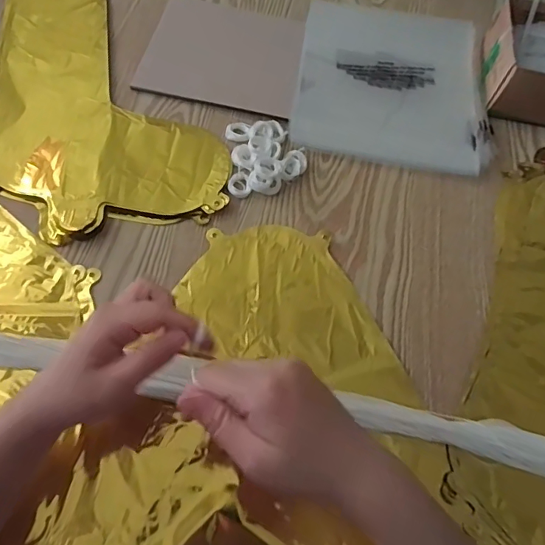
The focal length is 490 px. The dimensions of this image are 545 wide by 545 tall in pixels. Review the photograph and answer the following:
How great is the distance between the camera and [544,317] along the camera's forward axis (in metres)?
0.468

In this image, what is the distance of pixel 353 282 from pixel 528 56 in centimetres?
34.5

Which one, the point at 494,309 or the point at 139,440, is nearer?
the point at 139,440

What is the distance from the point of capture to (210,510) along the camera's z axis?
1.267 ft

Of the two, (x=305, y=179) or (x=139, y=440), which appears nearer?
(x=139, y=440)

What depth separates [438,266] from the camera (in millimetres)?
485

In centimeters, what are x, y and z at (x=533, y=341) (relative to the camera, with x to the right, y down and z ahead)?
(22.6, 5.6, 45.9)

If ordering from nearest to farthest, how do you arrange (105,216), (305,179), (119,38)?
(105,216)
(305,179)
(119,38)

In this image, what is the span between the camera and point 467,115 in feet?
1.805

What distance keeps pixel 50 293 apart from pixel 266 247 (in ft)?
0.668

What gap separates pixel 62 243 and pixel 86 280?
0.047m

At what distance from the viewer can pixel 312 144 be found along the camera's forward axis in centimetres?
52.0

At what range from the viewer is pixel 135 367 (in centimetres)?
29.3

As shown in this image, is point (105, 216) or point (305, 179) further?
point (305, 179)

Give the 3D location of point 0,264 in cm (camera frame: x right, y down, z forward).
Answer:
(-25.1, -0.9, 42.7)

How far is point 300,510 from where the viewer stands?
392 mm

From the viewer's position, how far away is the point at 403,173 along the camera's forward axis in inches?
20.63

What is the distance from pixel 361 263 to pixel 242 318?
5.05 inches

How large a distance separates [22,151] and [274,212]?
0.881 ft

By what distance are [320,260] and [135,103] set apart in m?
0.275

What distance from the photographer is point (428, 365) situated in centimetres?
44.6

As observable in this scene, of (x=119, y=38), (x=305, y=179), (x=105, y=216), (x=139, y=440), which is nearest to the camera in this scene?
(x=139, y=440)

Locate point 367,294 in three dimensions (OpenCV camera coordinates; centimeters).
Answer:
(8.6, 1.6, 46.7)
